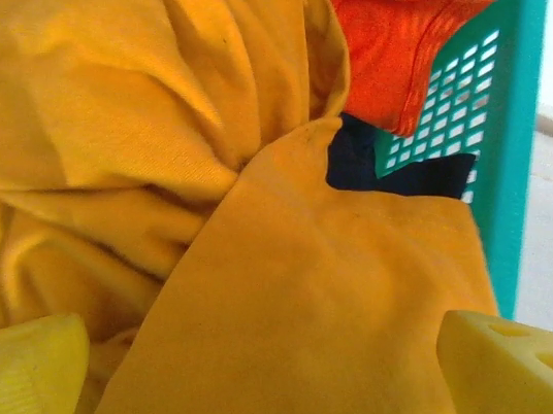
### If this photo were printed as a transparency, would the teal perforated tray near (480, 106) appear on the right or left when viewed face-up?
right

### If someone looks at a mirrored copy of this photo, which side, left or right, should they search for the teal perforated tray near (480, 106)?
left

